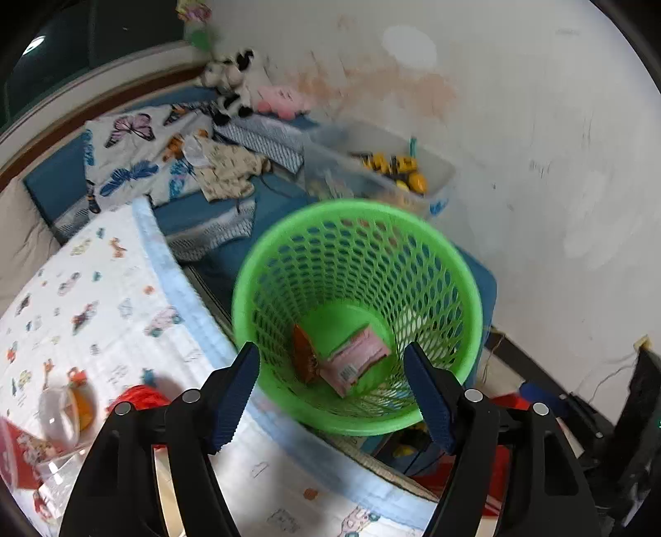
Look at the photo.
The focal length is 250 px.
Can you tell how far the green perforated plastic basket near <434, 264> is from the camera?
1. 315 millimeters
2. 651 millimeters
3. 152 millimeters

1

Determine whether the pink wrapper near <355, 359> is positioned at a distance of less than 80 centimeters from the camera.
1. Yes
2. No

1

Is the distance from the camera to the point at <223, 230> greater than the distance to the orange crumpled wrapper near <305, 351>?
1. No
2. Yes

2

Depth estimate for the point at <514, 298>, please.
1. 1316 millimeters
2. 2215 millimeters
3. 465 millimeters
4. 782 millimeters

4

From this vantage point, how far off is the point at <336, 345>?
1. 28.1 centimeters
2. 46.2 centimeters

2

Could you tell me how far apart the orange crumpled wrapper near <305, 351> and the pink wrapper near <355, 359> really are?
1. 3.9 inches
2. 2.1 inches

1

